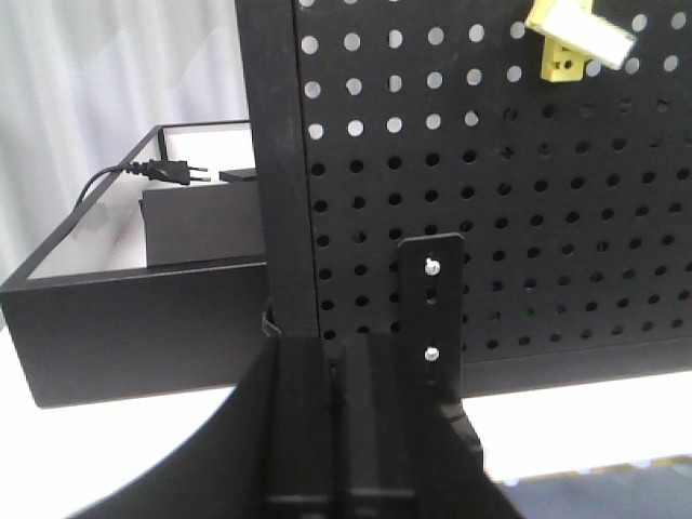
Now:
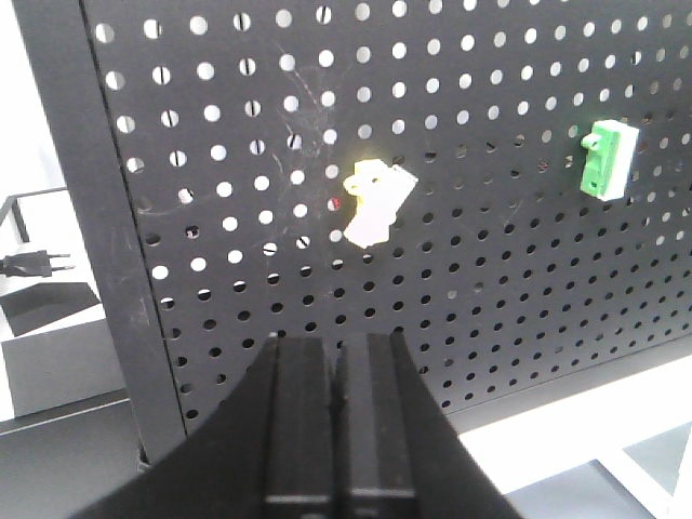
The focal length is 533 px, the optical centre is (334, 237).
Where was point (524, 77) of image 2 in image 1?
out of view
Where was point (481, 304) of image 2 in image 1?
[682, 199]
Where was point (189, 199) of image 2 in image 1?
[354, 0]
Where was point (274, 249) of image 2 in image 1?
[439, 80]
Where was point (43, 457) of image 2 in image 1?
[169, 312]
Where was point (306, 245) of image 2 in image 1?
[477, 82]
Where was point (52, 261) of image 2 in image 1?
[191, 172]
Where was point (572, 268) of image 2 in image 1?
out of view
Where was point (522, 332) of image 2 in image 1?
out of view
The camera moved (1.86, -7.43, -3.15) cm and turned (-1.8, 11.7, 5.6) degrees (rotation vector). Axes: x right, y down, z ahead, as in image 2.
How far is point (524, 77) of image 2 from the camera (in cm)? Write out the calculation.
Match in image 1: out of view, so can't triangulate
Depth by eye ≈ 24.8 cm
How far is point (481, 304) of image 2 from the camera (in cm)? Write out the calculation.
Match in image 1: (682, 199)
Lens distortion: small
Corrected for the turn = (682, 199) rotated by (1.8, -11.7, -5.6) degrees = (539, 161)
Disparity in y = 161 - 304 = -143 px
Pixels from centre = 161 - 237 = -76 px
Depth = (focal length · move down - pixels from centre · move ahead) / disparity = (533 · (-7.43) - (-76) · (-3.15)) / (-143) = (-3960.19 - 239.4) / (-143) = -4199.59 / (-143) = 29.4 cm
